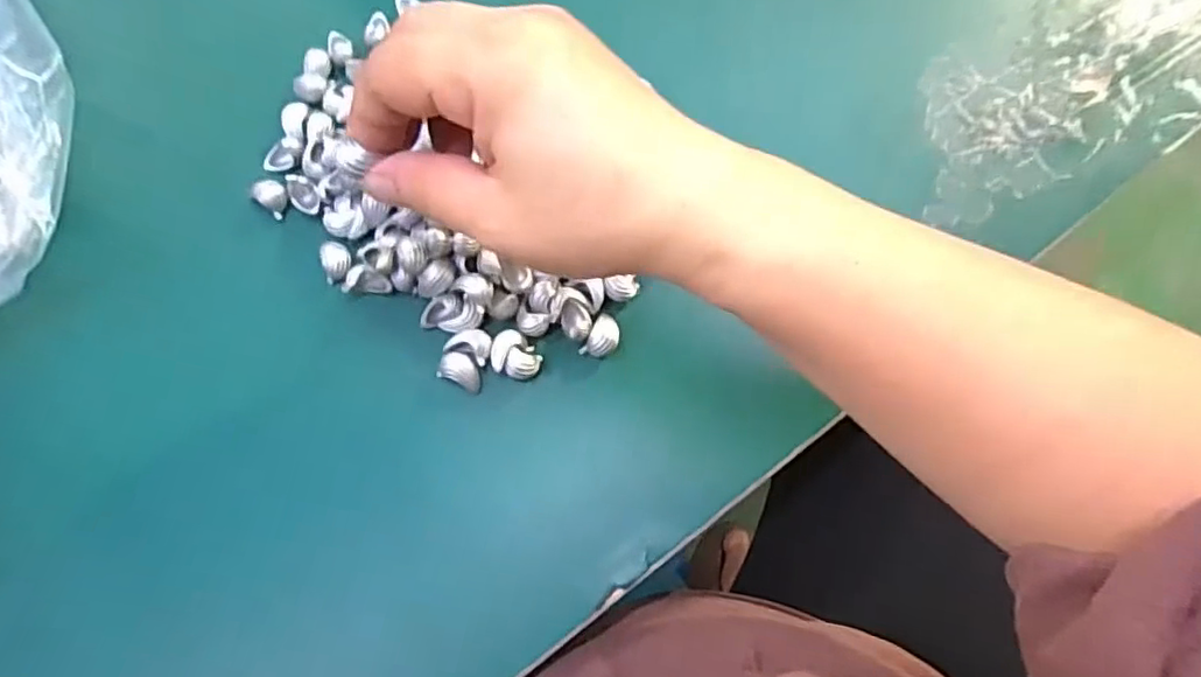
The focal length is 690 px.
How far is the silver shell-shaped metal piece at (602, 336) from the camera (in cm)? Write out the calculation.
Endpoints: (613, 317), (591, 357)
Real size ≈ 2.0 cm
Size in pixels = √((613 − 591)² + (357 − 317)²) = 46 px
Distance = focal length × real size ÷ size in pixels = 690 × 2.0 ÷ 46 = 30.0 cm
